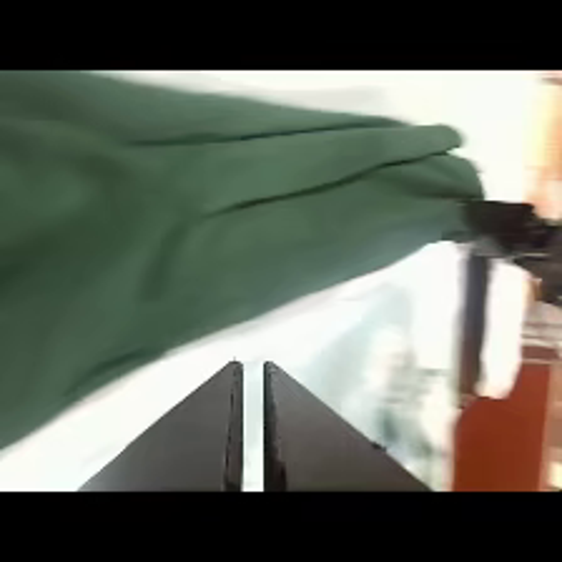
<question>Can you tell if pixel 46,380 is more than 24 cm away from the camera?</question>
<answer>yes</answer>
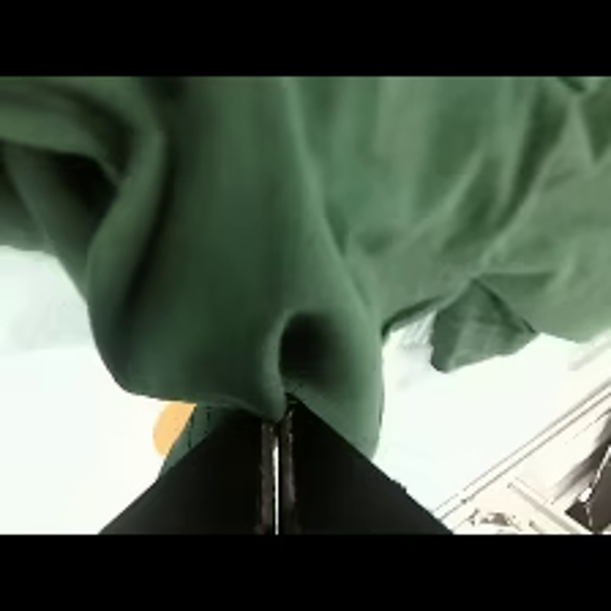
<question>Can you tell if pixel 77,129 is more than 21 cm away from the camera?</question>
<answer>no</answer>
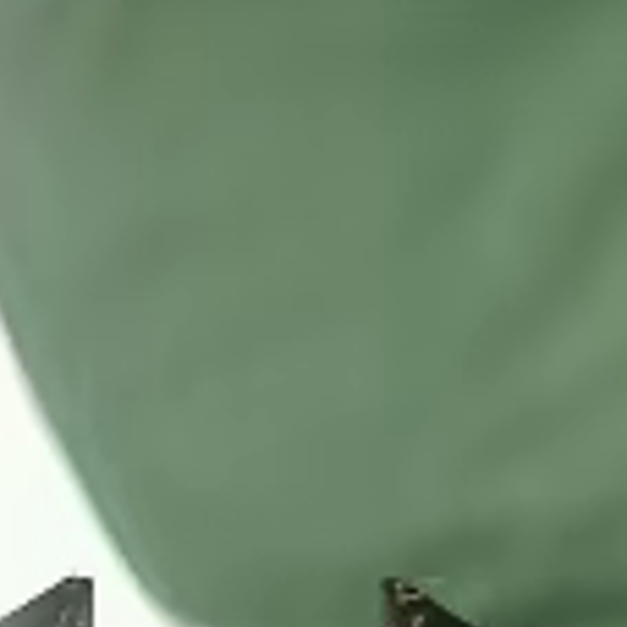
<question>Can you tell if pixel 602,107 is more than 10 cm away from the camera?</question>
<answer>yes</answer>
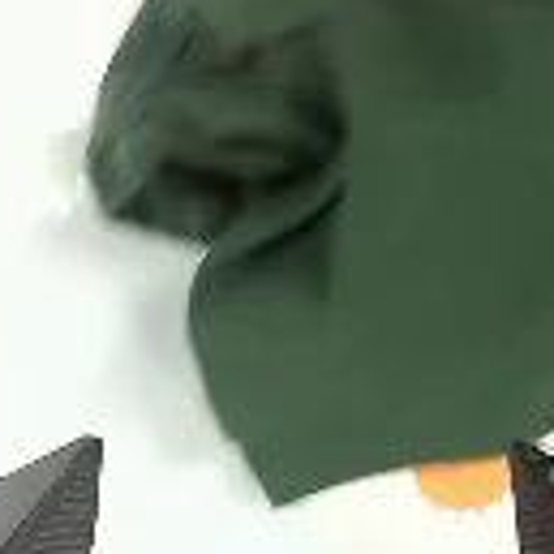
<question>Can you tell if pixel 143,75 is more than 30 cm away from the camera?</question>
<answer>no</answer>
